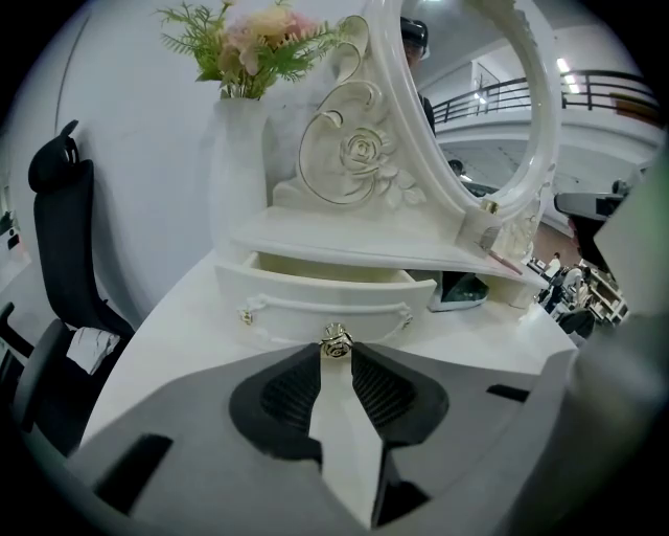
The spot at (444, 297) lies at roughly 8.4 in from the camera.
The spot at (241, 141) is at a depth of 6.2 in.
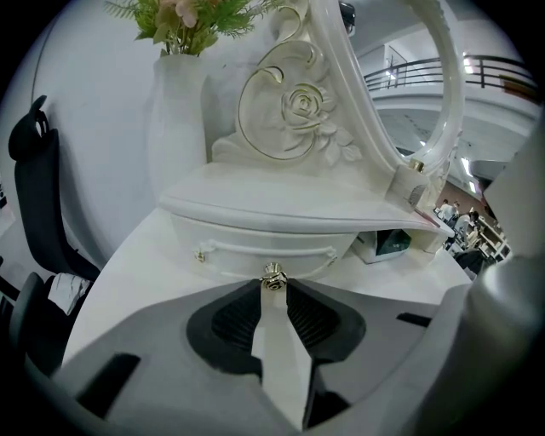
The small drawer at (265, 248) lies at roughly 4.2 in from the camera.
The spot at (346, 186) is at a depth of 8.6 in.
